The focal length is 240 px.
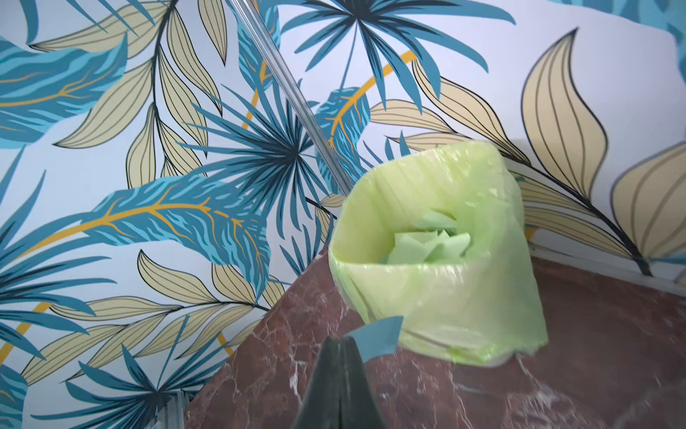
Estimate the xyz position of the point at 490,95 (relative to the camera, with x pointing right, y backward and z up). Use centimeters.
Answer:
(22.8, -35.8, 15.9)

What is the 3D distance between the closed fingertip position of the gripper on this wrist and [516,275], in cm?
20.3

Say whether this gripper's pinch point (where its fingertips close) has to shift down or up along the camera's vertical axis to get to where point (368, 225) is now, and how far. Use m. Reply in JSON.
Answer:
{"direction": "up", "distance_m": 0.028}

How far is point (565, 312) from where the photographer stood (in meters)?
0.369

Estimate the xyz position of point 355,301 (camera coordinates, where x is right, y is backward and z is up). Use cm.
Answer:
(2.4, -31.8, -11.1)

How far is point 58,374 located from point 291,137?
723 mm

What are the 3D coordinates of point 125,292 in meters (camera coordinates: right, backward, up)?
(-0.482, -0.546, -0.173)

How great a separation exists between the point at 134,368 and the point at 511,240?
818 millimetres

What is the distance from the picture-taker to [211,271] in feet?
2.132

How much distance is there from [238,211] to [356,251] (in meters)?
0.429

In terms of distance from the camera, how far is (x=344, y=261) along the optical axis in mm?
319

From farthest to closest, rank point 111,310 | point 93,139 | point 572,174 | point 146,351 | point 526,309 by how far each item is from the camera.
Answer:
1. point 146,351
2. point 111,310
3. point 93,139
4. point 572,174
5. point 526,309

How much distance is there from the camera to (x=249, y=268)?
0.710 m

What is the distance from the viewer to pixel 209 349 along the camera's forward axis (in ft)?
2.240

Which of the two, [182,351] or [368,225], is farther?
[182,351]

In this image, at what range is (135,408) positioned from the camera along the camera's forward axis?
60.2 centimetres

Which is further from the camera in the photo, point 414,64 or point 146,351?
point 146,351

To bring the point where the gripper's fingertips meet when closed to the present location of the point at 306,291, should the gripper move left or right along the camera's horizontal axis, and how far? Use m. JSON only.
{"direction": "left", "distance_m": 0.090}

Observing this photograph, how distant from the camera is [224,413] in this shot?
0.543m

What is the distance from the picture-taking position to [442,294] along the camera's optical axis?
227mm

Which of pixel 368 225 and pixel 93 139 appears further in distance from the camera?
pixel 93 139

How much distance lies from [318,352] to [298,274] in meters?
0.313

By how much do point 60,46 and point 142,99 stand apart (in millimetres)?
126

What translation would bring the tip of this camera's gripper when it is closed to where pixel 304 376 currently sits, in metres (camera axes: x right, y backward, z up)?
(-0.070, -0.415, -0.276)

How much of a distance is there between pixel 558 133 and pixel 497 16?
16.7 cm

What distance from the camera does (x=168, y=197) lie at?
562 mm

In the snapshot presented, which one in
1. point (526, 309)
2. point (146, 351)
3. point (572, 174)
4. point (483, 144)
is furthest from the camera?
point (146, 351)
